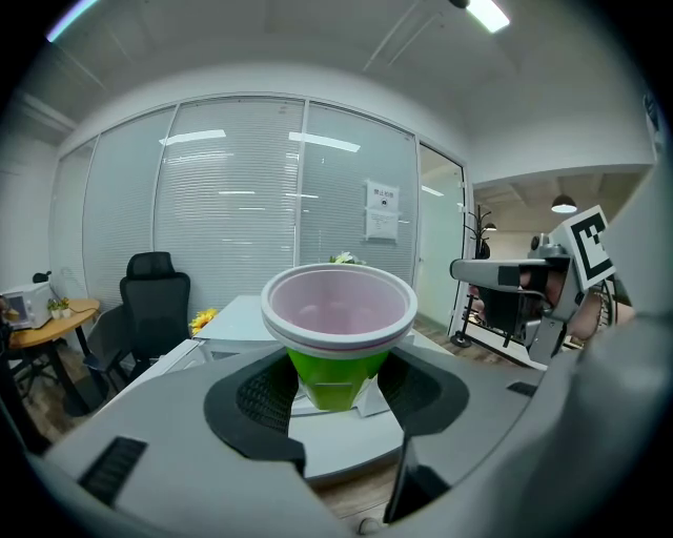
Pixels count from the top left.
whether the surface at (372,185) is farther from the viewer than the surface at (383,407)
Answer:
Yes
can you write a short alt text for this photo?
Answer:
fisheye view of a robot gripper holding up a cup in an office with glass partition walls.
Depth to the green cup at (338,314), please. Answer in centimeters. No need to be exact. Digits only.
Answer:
10
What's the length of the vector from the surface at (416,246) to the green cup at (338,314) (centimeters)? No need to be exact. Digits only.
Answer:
160
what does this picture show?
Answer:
a wide fisheye shot of a gripper with a cup between its dark fingers, with a white table, a black office chair, a small round wooden table and glass walls with blinds behind it.
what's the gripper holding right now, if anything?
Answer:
it's holding a green cup with a white rim and a pale pink inside.
